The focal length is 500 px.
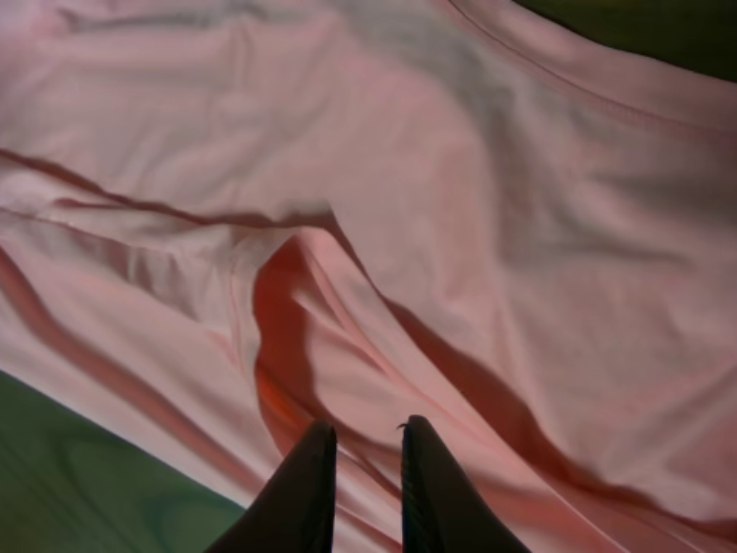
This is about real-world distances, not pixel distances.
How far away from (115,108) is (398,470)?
0.834 feet

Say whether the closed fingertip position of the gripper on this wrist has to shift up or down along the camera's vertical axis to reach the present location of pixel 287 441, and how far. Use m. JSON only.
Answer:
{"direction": "down", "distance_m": 0.042}

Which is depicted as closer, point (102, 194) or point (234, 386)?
point (234, 386)

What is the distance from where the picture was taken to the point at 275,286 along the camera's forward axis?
9.17 inches

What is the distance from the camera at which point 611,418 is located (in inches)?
7.09

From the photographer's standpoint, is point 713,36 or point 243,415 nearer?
point 713,36

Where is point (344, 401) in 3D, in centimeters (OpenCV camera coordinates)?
(-1.1, 5.8, 23.1)

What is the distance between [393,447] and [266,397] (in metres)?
0.065

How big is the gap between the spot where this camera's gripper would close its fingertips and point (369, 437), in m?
0.137

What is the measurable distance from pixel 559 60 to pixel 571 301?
8.9cm

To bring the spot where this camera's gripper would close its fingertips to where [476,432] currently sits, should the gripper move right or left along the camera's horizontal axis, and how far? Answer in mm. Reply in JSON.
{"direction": "right", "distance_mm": 43}

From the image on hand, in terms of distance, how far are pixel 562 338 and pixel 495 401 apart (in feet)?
0.121

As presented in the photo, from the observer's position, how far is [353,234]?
0.735 feet

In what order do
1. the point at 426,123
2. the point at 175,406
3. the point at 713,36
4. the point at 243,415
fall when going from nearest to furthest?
the point at 713,36 < the point at 426,123 < the point at 243,415 < the point at 175,406

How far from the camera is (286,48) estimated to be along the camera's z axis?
0.234 m

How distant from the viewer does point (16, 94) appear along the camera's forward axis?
33.3 centimetres

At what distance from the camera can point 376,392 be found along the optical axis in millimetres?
223

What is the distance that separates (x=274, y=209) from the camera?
0.242 meters

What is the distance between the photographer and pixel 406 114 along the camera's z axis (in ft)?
0.686

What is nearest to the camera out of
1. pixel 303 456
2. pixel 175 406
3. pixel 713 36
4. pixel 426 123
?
pixel 303 456

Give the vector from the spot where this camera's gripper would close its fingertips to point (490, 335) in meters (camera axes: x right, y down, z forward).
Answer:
(0.049, -0.011, 0.104)

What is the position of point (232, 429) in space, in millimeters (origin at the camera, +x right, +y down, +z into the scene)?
(-72, 80, 262)

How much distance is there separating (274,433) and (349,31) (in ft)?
0.609

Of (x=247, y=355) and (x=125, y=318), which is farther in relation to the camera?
(x=125, y=318)

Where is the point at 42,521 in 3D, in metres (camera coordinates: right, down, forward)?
(-0.233, 0.175, 0.353)

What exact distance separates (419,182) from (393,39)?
6.2cm

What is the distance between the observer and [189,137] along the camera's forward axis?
26.5cm
